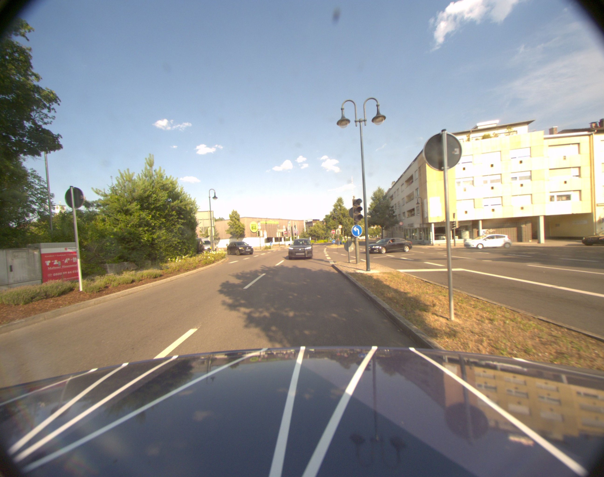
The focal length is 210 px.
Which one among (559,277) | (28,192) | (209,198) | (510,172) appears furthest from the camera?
(510,172)

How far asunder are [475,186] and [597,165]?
42.8ft

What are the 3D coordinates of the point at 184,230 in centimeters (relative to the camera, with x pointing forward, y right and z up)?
(1830, -1024, 92)

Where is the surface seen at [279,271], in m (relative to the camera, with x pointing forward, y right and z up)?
(11.20, -1.22, -1.60)

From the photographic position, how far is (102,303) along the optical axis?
5702 mm

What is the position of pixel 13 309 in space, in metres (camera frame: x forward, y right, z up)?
(4.82, -6.58, -1.55)

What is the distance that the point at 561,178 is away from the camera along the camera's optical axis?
2544 centimetres

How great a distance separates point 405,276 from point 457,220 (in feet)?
75.4

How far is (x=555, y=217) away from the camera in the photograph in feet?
94.9

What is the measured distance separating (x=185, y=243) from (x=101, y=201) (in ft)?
23.0

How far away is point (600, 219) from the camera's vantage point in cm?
2480

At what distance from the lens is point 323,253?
22.8 meters

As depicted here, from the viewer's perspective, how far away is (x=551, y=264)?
34.7ft

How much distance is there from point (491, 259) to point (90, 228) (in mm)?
22139

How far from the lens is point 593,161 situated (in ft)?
81.1

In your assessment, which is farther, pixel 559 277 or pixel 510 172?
pixel 510 172

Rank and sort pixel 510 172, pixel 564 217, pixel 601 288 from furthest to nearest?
pixel 564 217 > pixel 510 172 > pixel 601 288

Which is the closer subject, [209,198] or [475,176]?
[209,198]

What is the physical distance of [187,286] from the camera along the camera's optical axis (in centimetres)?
808

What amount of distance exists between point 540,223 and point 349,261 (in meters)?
27.6

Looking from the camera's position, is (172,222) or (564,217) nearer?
(172,222)

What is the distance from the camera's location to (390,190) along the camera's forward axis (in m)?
55.9

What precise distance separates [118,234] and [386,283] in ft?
43.0
